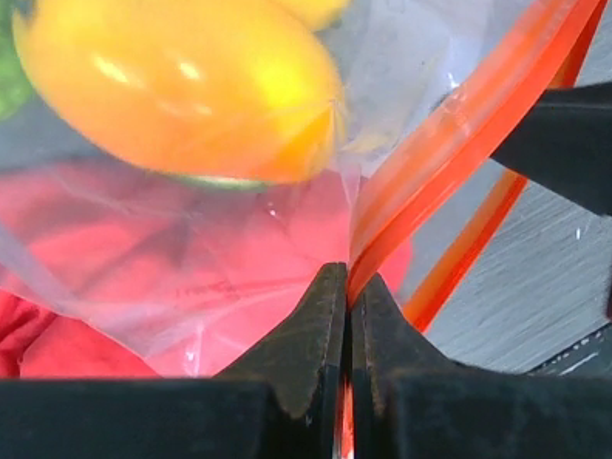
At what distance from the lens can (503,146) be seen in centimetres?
18.5

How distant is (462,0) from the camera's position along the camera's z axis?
297 millimetres

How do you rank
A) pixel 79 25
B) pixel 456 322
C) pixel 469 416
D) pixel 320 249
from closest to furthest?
1. pixel 469 416
2. pixel 79 25
3. pixel 320 249
4. pixel 456 322

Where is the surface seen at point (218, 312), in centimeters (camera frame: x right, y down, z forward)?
(-4.0, 3.9, 28.8)

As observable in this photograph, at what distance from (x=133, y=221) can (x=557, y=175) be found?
18.9 cm

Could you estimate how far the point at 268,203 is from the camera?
0.28 meters

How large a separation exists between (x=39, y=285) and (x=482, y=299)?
27.9 cm

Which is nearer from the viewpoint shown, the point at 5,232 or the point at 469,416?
the point at 469,416

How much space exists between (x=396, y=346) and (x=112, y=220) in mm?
221

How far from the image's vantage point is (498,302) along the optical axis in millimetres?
423

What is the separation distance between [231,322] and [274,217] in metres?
0.05

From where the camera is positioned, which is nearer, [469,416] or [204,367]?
[469,416]

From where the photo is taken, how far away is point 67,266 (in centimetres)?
28.7

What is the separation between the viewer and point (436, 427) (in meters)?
0.03

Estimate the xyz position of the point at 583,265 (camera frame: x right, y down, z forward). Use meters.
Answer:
(0.205, 0.026, 0.433)

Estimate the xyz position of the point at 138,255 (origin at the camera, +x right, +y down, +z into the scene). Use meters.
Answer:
(-0.077, 0.012, 0.288)

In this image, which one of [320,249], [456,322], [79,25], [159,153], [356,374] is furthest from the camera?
[456,322]

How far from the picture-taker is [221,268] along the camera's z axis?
0.29 m

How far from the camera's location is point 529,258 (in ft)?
1.36

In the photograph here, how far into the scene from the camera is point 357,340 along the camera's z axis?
98 mm

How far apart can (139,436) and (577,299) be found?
1.527ft

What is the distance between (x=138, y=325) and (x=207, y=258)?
4.3 centimetres

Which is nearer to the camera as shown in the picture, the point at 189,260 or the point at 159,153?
the point at 159,153
